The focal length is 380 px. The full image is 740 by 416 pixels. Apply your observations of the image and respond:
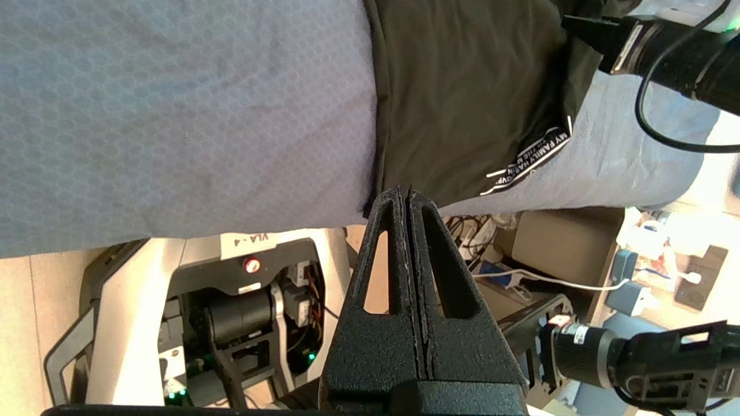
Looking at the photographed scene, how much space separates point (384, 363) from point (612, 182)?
2.704 ft

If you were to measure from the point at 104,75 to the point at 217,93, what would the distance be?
56 millimetres

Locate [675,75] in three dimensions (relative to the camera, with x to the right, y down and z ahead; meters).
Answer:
(0.272, -0.124, 0.328)

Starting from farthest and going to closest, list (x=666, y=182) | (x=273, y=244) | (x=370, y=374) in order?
1. (x=666, y=182)
2. (x=273, y=244)
3. (x=370, y=374)

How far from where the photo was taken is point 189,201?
25.2 centimetres

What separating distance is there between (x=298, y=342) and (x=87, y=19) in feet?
2.488

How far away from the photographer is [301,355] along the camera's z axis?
836 millimetres

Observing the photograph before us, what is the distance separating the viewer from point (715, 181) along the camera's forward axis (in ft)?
4.112

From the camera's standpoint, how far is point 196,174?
24.2 centimetres

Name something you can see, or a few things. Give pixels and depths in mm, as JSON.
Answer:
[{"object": "garment", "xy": [463, 87], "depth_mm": 346}, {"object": "bed", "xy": [173, 115], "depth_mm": 217}]

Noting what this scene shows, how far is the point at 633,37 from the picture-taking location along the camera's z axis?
1.129ft

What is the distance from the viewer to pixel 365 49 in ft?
0.897

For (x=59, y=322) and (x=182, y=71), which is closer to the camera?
(x=182, y=71)

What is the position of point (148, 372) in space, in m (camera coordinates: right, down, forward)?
(-0.336, 0.241, 0.570)

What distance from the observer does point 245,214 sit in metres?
0.287

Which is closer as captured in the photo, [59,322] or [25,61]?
[25,61]

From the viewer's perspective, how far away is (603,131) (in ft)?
1.981

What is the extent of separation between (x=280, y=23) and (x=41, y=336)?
777 mm
